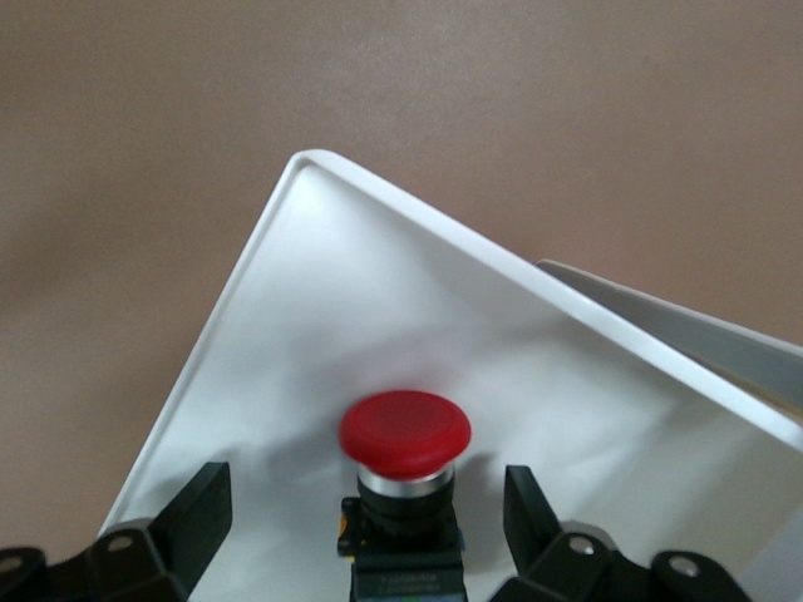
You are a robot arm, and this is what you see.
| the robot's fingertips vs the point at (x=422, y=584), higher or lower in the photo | higher |
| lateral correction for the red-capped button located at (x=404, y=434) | right |
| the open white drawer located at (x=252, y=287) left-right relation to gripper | left |
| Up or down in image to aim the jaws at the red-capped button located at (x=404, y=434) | up |
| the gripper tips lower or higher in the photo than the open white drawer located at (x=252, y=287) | lower |
